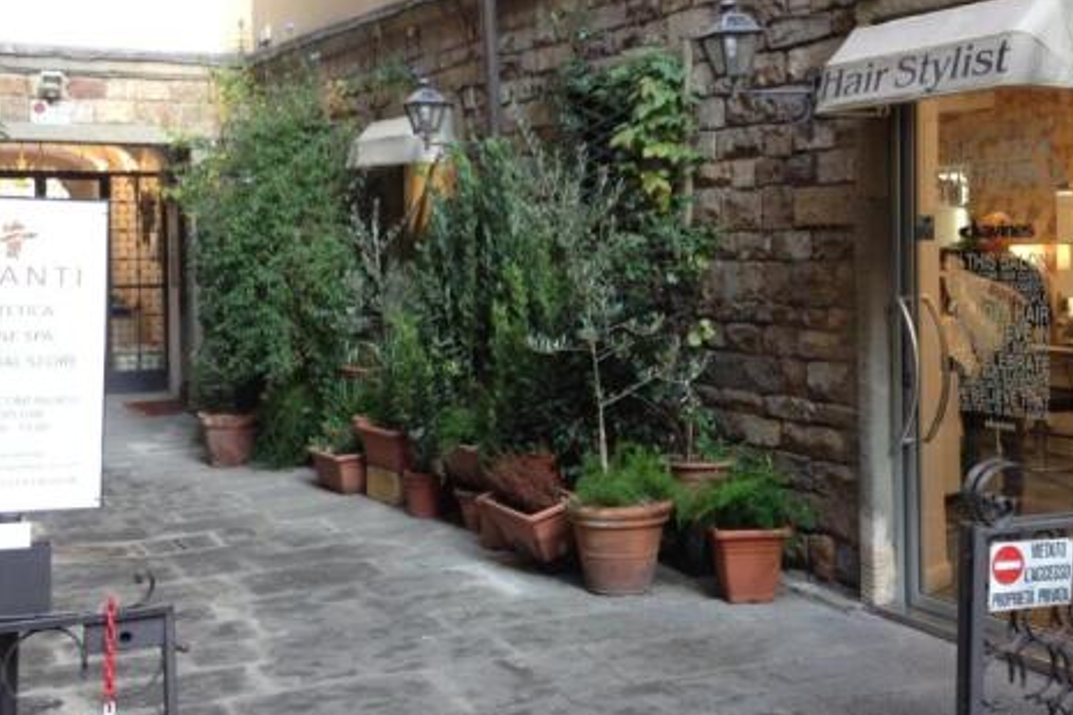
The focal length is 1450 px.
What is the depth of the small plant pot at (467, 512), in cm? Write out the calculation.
Endpoints: (469, 490), (469, 531)
Real span ~ 22.1 cm
Span in the image = 531 - 490 = 41 px
Depth = focal length * real span / span in the image = 1450 * 22.1 / 41 = 781.6 cm
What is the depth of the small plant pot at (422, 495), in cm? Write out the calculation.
Endpoints: (423, 472), (423, 518)
Real span ~ 26.3 cm
Span in the image = 518 - 472 = 46 px
Depth = focal length * real span / span in the image = 1450 * 26.3 / 46 = 829.0 cm
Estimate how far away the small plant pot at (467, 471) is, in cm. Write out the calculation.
Endpoints: (464, 444), (464, 490)
Real span ~ 24.1 cm
Span in the image = 490 - 444 = 46 px
Depth = focal length * real span / span in the image = 1450 * 24.1 / 46 = 759.7 cm
